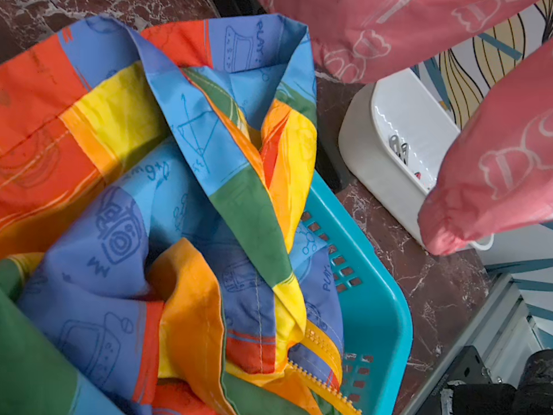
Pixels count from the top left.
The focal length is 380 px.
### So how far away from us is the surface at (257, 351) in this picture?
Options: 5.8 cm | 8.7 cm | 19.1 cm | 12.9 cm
19.1 cm

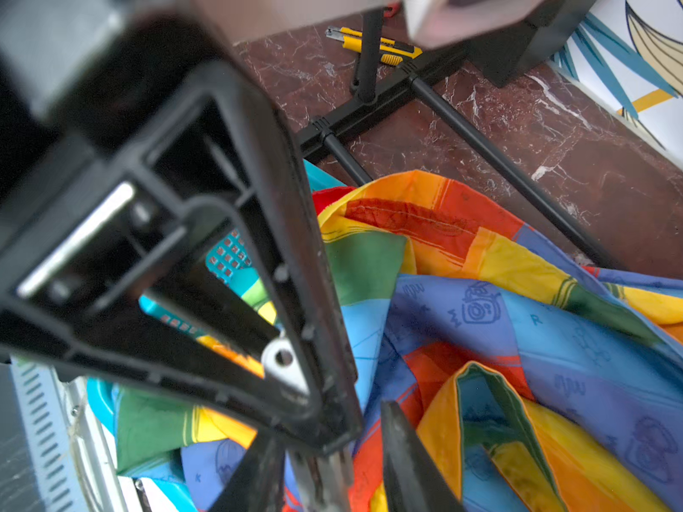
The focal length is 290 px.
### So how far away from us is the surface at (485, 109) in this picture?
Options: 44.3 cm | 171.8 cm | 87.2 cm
44.3 cm

